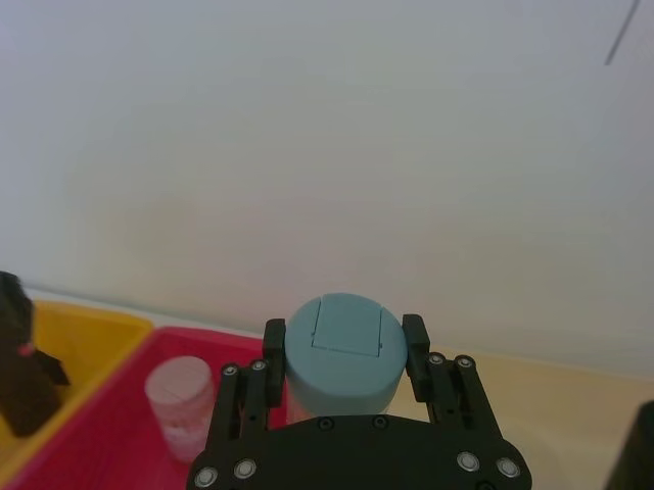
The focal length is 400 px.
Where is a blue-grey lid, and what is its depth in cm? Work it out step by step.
Pixel: (342, 352)
Endpoints: (286, 356), (406, 351)
Size in pixels = sqrt((406 - 286)^2 + (356 - 351)^2) = 120 px
Actual size: about 4.5 cm
Depth = focal length * actual size / size in pixels = 400 * 4.5 / 120 = 15.0 cm
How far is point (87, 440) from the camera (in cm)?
31.4
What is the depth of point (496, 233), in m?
0.37
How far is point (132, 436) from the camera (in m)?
0.36
